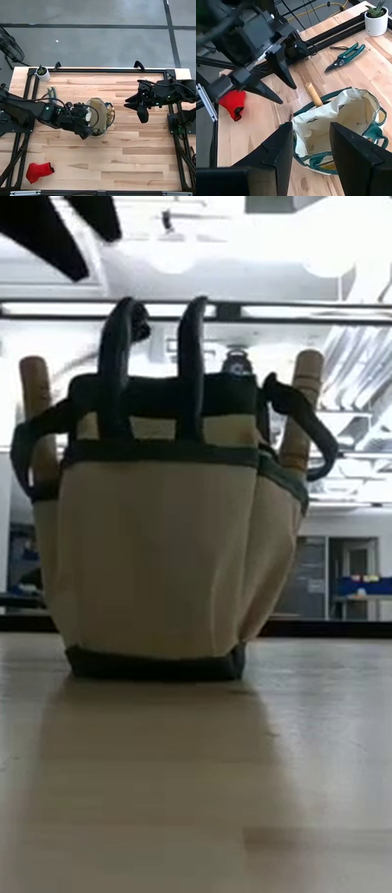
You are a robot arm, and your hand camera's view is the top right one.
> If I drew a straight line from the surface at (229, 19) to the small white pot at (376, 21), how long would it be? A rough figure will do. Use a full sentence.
From the surface at (229, 19) to the small white pot at (376, 21) it is 546 mm.
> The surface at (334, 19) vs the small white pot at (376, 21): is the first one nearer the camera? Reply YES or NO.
NO
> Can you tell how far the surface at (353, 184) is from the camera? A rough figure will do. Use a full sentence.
Looking through the camera, the surface at (353, 184) is about 74 mm away.
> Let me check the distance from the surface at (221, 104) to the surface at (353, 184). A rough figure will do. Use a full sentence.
A string stretched from the surface at (221, 104) to the surface at (353, 184) would measure 654 mm.
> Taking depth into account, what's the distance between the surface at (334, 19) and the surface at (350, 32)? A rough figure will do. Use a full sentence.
The distance from the surface at (334, 19) to the surface at (350, 32) is 147 mm.
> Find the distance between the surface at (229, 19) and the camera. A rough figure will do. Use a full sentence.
Measured from the camera, the surface at (229, 19) is 222 mm away.
